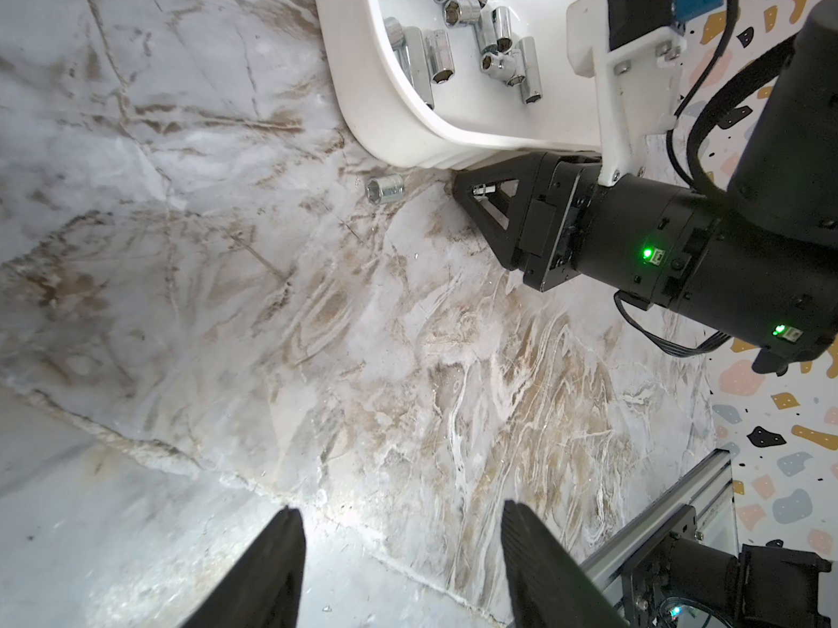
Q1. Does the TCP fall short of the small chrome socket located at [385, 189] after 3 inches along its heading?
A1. yep

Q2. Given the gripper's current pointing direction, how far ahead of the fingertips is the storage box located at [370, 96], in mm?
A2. About 143 millimeters, forward only.

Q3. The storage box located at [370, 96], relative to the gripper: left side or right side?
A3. I'd say left.

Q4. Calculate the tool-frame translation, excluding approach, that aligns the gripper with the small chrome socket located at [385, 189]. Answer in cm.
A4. It's 1.2 centimeters left and 5.5 centimeters up in the gripper's frame.

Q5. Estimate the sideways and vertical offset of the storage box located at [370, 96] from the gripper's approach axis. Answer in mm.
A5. In the gripper's frame, pointing the fingers straight at the storage box located at [370, 96] calls for a shift of 17 millimeters left and 99 millimeters up.

